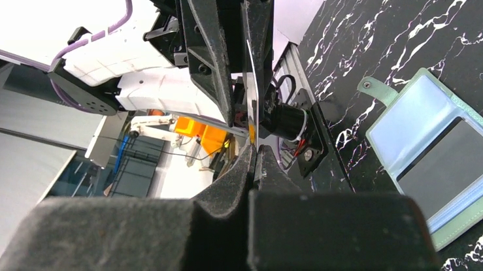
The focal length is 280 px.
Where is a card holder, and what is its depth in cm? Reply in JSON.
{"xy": [423, 111], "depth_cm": 28.4}
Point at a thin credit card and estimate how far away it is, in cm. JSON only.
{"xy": [461, 155], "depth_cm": 23.4}
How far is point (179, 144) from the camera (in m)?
1.49
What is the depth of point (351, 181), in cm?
36.6
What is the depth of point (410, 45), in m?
0.35
